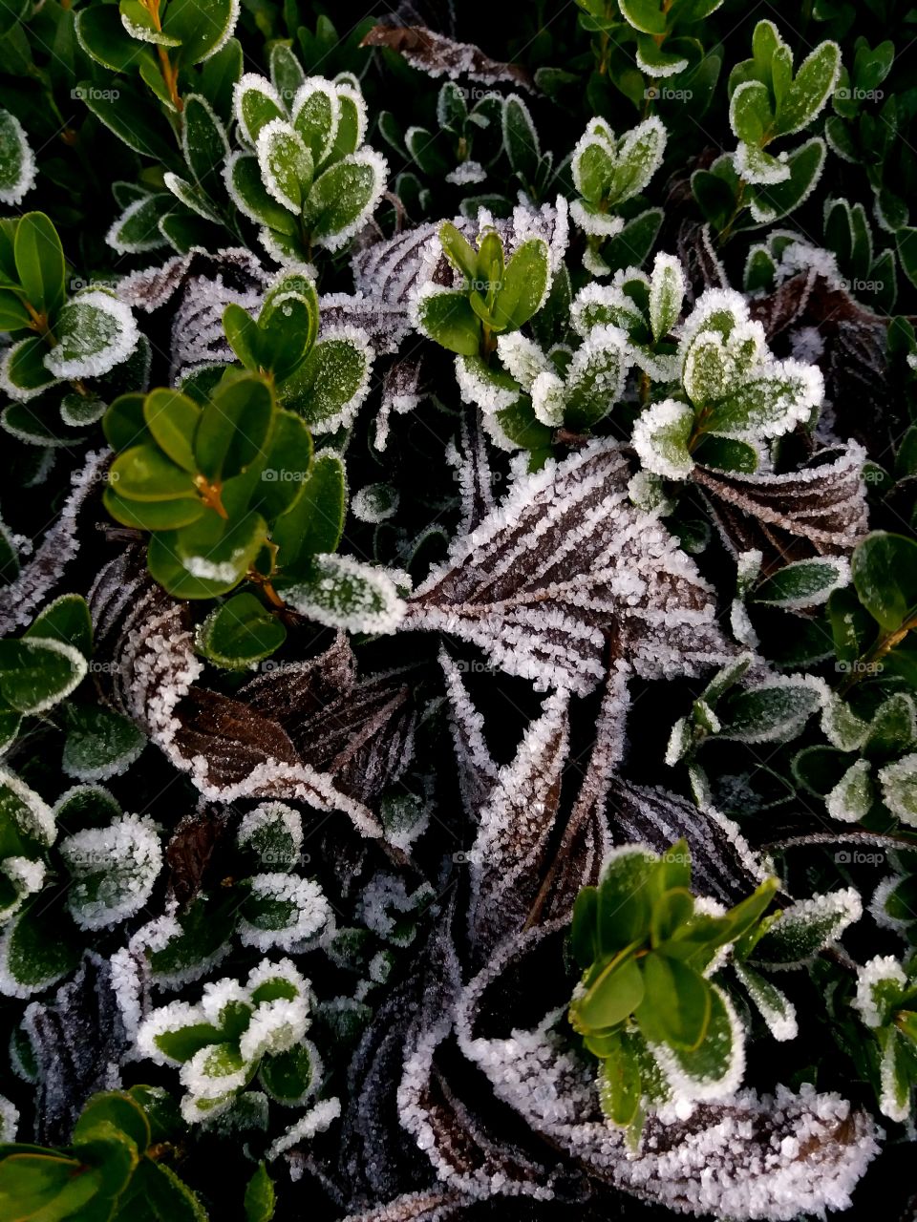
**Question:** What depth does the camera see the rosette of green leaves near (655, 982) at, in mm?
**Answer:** ~201 millimetres

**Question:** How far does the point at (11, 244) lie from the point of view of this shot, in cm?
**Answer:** ~24.3 centimetres

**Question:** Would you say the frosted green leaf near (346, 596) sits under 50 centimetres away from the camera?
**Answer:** yes

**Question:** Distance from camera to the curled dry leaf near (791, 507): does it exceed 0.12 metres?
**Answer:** yes

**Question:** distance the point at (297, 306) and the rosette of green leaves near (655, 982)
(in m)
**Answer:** ~0.114 metres

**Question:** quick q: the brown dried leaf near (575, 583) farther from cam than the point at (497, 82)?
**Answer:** no

